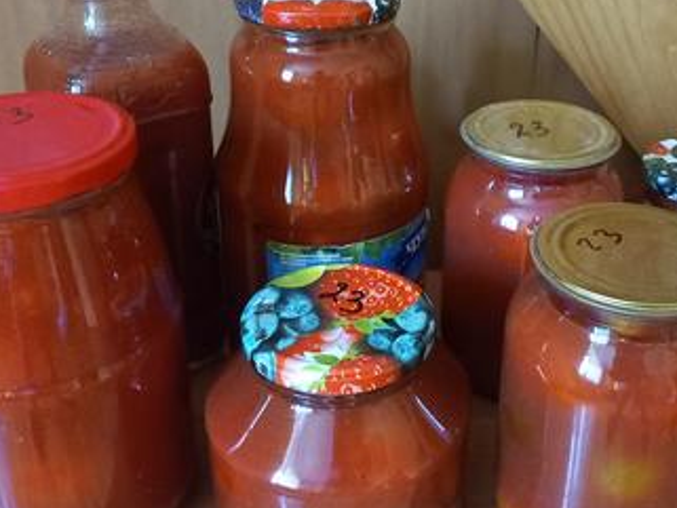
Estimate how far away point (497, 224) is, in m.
0.493
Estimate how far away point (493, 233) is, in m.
0.493
